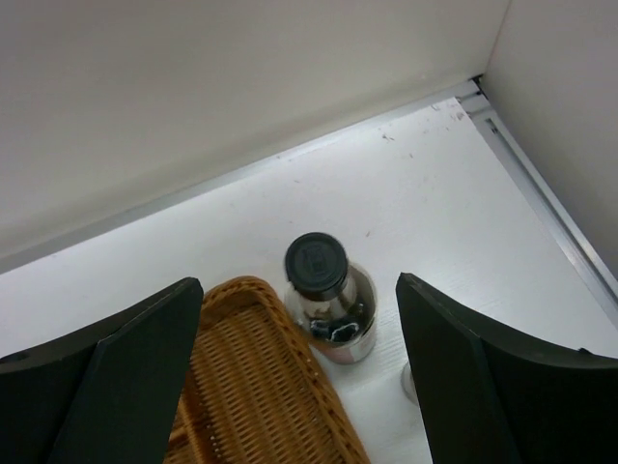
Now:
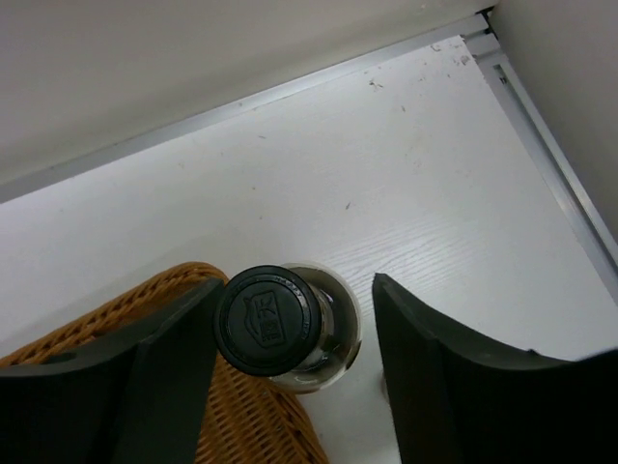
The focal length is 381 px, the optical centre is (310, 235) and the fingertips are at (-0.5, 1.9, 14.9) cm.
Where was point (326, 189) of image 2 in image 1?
[350, 221]
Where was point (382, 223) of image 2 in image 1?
[397, 248]
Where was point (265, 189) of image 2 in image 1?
[299, 222]
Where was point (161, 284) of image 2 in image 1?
[219, 294]
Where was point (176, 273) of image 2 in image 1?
[231, 284]
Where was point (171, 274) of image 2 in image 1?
[227, 285]
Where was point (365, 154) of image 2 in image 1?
[381, 192]
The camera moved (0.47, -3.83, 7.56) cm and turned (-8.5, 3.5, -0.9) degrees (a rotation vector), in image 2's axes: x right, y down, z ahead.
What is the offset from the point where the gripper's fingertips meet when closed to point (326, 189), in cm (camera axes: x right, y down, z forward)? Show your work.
Match in image 1: (350, 221)
Lens distortion: small
With the camera's turn undone = (350, 221) rotated by (8.5, -3.5, 0.9) degrees = (328, 164)
Shift in y = 164 − 189 = -25 px
Pixels from centre = 164 − 235 = -71 px
Depth = (focal length × move down − pixels from centre × move ahead) / shift = (381 × (-3.83) − (-71) × 7.56) / (-25) = (-1459.23 − (-536.76)) / (-25) = -922.47 / (-25) = 36.9 cm
Right of the camera = (x − centre x) × depth / focal length = (326 − 310) × 36.9 / 381 = 1.5 cm
Down from the camera = (y − centre y) × depth / focal length = (189 − 235) × 36.9 / 381 = -4.5 cm
From the fingertips = (right, down, depth) − fingertips = (1.5, -4.5, 36.9) − (-0.5, 1.9, 14.9) = (2.0, -6.4, 22.0) cm
Between the fingers? no
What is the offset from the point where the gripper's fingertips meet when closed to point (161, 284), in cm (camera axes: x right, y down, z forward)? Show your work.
Match in image 1: (219, 294)
Lens distortion: small
With the camera's turn undone = (219, 294) rotated by (8.5, -3.5, 0.9) degrees = (195, 236)
Shift in y = 236 − 284 = -48 px
Pixels from centre = 236 − 235 = 1 px
Depth = (focal length × move down − pixels from centre × move ahead) / shift = (381 × (-3.83) − 1 × 7.56) / (-48) = (-1459.23 − 7.56) / (-48) = -1466.79 / (-48) = 30.6 cm
Right of the camera = (x − centre x) × depth / focal length = (161 − 310) × 30.6 / 381 = -12.0 cm
Down from the camera = (y − centre y) × depth / focal length = (284 − 235) × 30.6 / 381 = 3.9 cm
From the fingertips = (right, down, depth) − fingertips = (-12.0, 3.9, 30.6) − (-0.5, 1.9, 14.9) = (-11.5, 2.0, 15.7) cm
Between the fingers? no
